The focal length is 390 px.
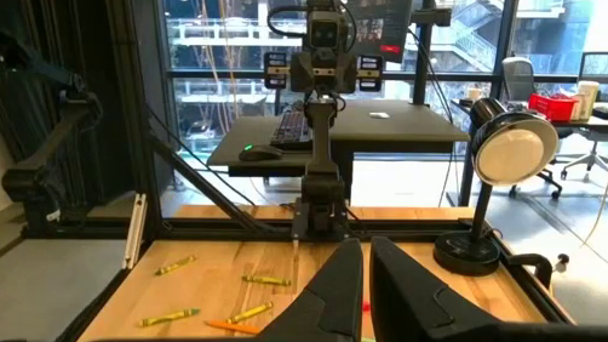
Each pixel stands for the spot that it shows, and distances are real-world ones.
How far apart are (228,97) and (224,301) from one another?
3042 millimetres

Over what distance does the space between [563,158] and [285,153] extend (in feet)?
10.380

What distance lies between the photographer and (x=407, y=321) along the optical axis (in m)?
0.063

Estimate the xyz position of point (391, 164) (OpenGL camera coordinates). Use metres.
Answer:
(0.756, 0.055, -3.330)

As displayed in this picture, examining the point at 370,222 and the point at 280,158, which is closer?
the point at 370,222

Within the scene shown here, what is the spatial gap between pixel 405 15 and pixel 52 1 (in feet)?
7.278

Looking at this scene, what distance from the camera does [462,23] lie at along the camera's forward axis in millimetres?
3256

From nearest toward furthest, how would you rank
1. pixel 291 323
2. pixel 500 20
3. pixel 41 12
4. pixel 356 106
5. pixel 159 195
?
pixel 291 323, pixel 159 195, pixel 356 106, pixel 41 12, pixel 500 20

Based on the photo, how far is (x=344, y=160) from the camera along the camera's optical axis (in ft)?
3.672

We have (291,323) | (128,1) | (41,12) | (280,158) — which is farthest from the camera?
(41,12)

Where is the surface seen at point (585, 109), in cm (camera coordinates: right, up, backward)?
(158.7, 34.5, -212.3)

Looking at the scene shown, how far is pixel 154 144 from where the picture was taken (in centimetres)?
77.9

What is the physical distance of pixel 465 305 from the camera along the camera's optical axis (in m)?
0.064

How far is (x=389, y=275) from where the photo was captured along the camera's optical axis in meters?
0.077

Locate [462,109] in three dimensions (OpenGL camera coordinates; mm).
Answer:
(1169, 450, -2849)

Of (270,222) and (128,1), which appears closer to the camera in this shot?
(128,1)

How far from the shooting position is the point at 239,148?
4.039 ft

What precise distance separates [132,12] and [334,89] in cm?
39.6

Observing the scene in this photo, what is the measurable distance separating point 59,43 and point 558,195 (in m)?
3.551

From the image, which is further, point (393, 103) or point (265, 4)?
point (265, 4)

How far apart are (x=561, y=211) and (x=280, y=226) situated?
2569mm

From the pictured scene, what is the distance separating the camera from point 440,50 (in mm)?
3332

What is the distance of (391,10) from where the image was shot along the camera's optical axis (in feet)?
3.699
